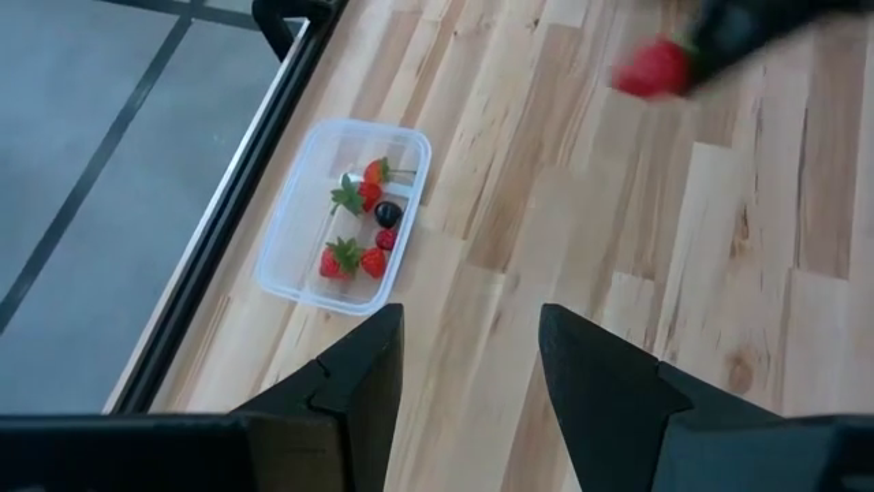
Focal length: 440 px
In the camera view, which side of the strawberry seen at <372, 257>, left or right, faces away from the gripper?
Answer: Left
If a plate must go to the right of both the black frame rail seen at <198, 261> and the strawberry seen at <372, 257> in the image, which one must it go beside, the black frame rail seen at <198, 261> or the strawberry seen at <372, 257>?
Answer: The strawberry
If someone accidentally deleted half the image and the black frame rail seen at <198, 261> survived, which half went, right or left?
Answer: Right
